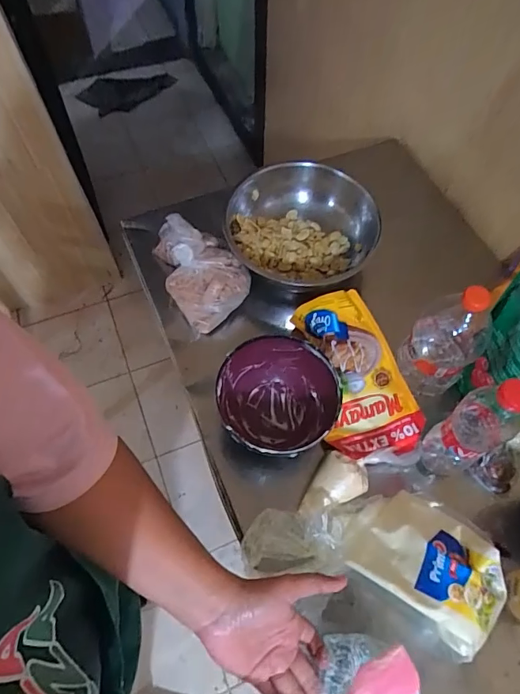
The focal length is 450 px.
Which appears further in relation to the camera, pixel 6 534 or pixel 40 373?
pixel 40 373

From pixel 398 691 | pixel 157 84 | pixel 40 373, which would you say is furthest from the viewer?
pixel 157 84

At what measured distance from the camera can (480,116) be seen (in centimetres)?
79.6

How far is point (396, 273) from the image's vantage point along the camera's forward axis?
0.898 metres

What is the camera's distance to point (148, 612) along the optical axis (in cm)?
112.2

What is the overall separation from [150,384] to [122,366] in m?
0.118

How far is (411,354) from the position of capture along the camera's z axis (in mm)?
639

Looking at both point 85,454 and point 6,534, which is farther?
point 85,454

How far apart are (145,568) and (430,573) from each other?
0.307 metres

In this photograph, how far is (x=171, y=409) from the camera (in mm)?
1413

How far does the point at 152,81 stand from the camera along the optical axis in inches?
94.43

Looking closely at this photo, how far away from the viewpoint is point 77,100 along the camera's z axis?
2.205 meters

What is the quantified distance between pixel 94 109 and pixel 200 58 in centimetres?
61.5

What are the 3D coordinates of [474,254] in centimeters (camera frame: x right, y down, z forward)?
(41.2, -17.8, 85.5)

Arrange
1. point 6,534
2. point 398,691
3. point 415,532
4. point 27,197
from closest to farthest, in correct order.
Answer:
point 6,534
point 398,691
point 415,532
point 27,197

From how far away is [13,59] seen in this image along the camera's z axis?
0.965 meters

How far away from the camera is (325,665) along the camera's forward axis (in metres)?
0.410

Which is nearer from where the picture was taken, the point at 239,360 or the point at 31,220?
the point at 239,360

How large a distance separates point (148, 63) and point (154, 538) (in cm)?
267.1

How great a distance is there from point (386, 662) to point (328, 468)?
0.726 feet

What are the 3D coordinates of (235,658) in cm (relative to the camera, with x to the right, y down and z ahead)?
(-2.1, 27.2, 39.0)

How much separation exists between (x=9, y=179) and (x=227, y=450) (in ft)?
3.365

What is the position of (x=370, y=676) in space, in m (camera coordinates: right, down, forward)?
(0.102, 0.304, 0.411)
